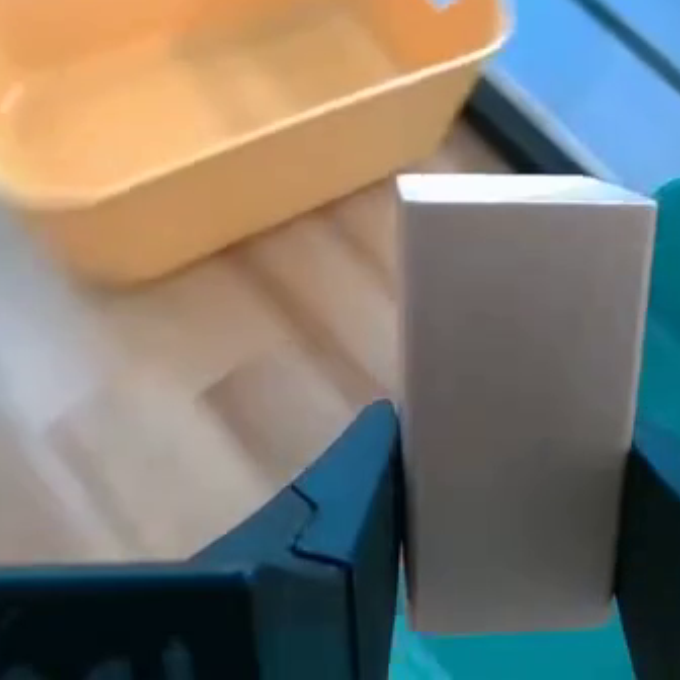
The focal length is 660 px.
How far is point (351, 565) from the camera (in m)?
0.07
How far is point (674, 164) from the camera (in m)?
1.56
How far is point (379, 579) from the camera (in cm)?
8.1
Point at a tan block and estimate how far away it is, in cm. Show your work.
Pixel: (519, 389)
Edges: (399, 403), (634, 405)
Span in pixels = √((634 − 399)² + (405 − 403)²) = 235 px
Physical span ≈ 3.0 cm
Distance = focal length × physical span ÷ span in pixels = 660 × 3.0 ÷ 235 = 8.4 cm
